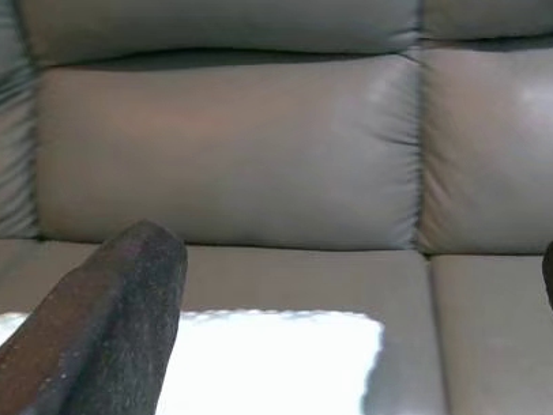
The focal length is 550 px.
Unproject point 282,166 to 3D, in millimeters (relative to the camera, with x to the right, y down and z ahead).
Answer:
(10, -59, 810)

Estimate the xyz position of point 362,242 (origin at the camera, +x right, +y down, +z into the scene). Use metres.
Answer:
(0.128, 0.053, 0.809)

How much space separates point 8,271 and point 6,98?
0.273m

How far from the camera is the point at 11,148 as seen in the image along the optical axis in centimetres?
90.5

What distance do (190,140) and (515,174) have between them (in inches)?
18.39

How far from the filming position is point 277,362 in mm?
432

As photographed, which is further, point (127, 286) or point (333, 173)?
point (333, 173)

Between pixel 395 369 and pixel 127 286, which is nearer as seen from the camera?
pixel 127 286

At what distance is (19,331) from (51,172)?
34.77 inches

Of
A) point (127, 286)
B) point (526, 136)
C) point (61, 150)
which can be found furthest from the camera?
point (61, 150)

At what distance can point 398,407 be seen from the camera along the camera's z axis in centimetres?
53.5

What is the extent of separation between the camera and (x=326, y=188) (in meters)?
0.801

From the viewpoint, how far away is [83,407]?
63mm

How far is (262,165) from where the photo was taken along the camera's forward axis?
32.09 inches

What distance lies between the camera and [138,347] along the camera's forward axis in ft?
0.258

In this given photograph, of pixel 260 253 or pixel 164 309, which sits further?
pixel 260 253

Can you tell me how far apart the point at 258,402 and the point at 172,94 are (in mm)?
564

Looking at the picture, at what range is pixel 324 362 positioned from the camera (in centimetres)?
43.4

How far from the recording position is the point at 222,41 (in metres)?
0.828

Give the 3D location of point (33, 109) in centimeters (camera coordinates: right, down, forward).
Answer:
(-38.4, -15.5, 91.0)

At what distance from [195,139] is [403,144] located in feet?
1.005

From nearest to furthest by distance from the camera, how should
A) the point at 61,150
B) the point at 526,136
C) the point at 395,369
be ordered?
1. the point at 395,369
2. the point at 526,136
3. the point at 61,150
